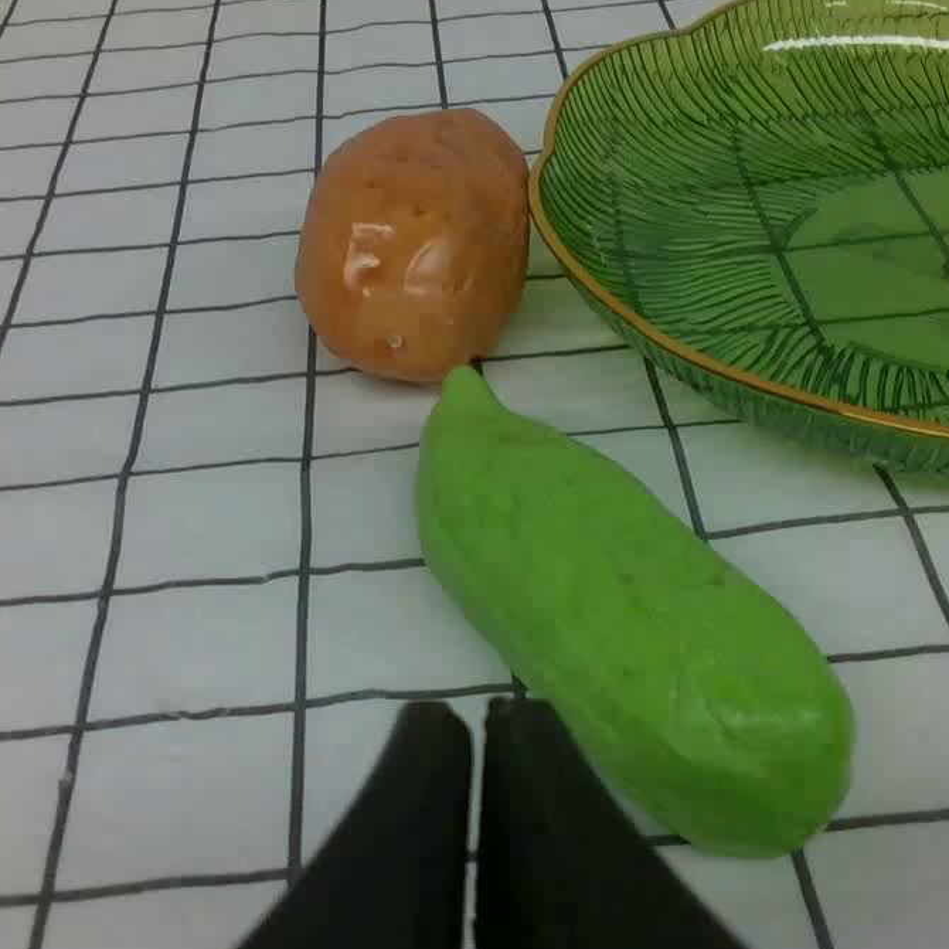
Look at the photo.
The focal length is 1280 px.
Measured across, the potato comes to 6.1 cm.
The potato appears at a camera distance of 32.2 cm.
